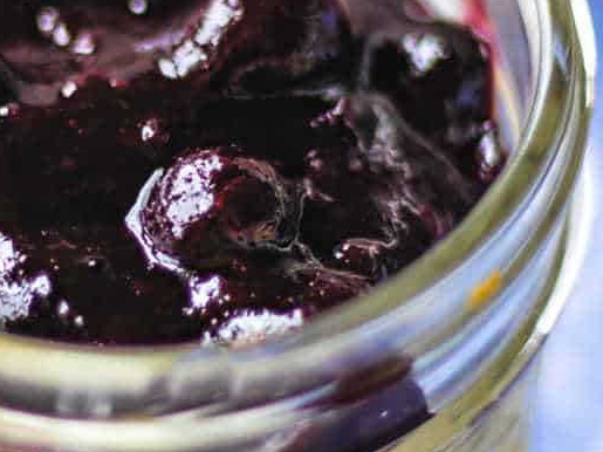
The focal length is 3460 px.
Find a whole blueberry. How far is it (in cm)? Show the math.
Location: (264, 34)
Opposite edges: (159, 64), (344, 11)
Apparent size = sqrt((344 - 159)^2 + (64 - 11)^2) = 192 px
True size: about 1.5 cm
Distance = focal length * true size / apparent size = 3460 * 1.5 / 192 = 27.0 cm
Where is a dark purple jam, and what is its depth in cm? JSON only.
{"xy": [138, 127], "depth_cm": 27.4}
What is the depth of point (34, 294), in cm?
26.4
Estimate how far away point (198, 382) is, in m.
0.252
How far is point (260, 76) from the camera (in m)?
0.277
